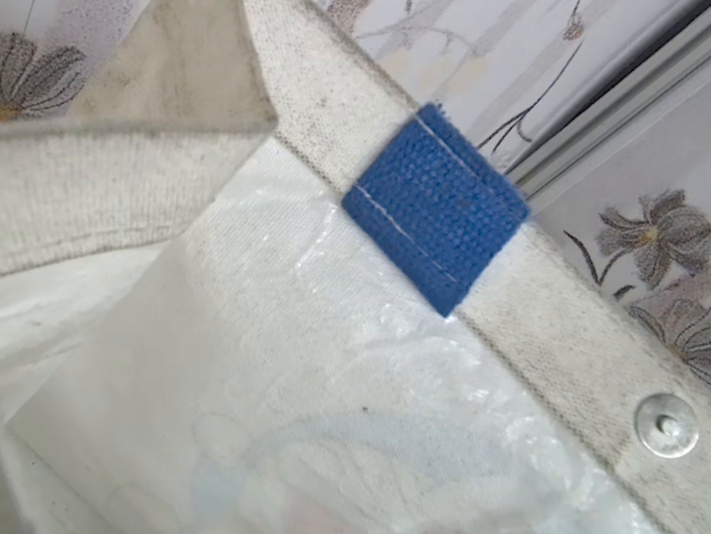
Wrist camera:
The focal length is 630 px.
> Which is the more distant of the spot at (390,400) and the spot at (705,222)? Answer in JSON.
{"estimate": "spot at (705,222)"}
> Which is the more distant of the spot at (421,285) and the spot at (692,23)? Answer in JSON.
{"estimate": "spot at (692,23)"}
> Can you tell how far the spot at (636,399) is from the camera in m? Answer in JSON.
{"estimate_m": 0.179}
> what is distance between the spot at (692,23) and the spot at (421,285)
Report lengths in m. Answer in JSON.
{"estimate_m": 0.626}
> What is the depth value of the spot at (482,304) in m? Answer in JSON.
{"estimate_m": 0.171}
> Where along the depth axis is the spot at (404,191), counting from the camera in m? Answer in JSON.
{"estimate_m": 0.156}
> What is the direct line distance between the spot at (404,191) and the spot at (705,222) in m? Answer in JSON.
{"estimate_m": 0.616}
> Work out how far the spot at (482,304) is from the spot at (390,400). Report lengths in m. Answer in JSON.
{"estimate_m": 0.034}
